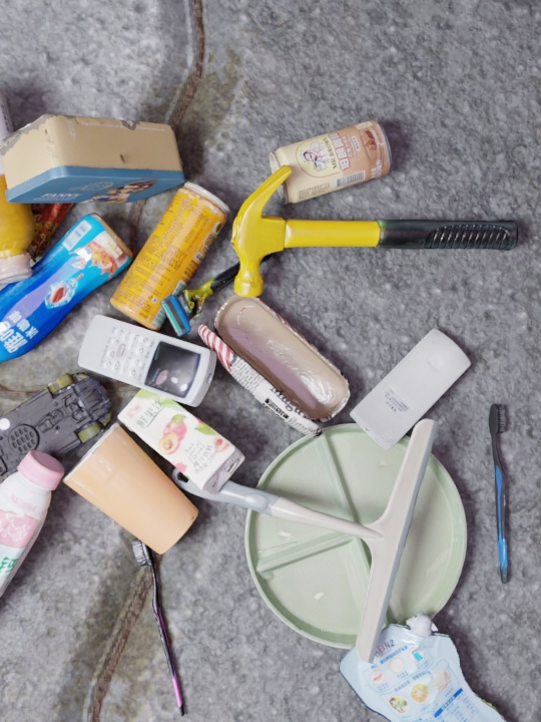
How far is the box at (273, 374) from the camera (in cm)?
91.9
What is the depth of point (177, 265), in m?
0.900
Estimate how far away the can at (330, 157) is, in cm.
94.3
